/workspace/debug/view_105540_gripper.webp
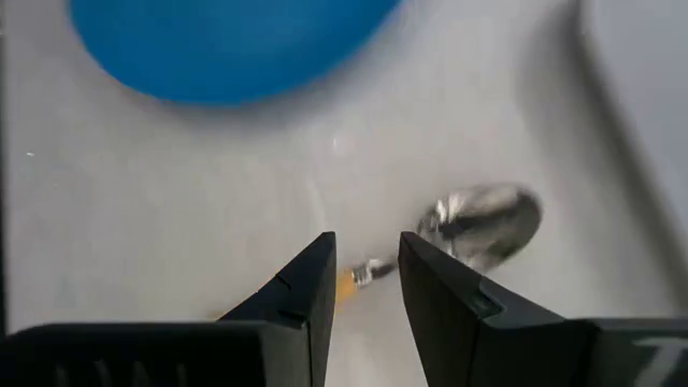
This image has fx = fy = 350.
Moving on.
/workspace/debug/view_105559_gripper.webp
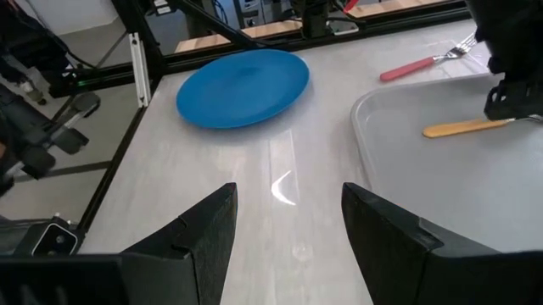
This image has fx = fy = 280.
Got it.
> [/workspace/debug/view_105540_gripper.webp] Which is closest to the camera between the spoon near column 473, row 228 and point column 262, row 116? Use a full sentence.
Of the spoon near column 473, row 228 and point column 262, row 116, the camera is closer to the spoon near column 473, row 228.
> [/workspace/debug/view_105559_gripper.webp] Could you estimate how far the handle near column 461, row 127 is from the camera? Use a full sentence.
Looking through the camera, the handle near column 461, row 127 is about 354 mm away.
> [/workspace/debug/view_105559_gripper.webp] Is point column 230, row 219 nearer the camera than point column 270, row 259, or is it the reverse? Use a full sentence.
Point column 230, row 219 and point column 270, row 259 differ in depth, and the closer of them is point column 230, row 219.
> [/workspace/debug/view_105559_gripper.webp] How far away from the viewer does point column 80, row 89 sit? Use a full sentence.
The camera sees point column 80, row 89 at a depth of 655 mm.
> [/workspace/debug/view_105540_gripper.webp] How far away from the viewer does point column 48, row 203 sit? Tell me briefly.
The depth of point column 48, row 203 is 216 mm.
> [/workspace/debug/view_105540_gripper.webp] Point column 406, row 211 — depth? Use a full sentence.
The range from the camera to point column 406, row 211 is 187 mm.
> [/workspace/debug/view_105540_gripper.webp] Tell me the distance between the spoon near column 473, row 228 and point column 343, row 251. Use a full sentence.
The distance from the spoon near column 473, row 228 to point column 343, row 251 is 68 mm.
